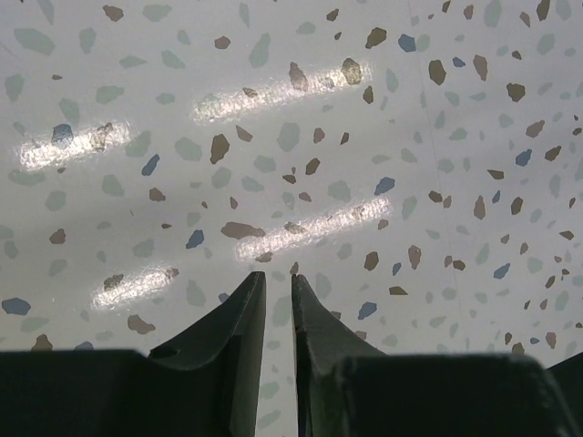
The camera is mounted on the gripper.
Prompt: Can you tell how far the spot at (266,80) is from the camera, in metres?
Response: 0.242 m

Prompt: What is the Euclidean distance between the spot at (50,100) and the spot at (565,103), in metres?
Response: 0.397 m

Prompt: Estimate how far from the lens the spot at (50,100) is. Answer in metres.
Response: 0.213 m

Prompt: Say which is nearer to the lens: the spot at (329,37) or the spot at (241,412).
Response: The spot at (241,412)

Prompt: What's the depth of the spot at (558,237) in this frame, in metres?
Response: 0.332 m

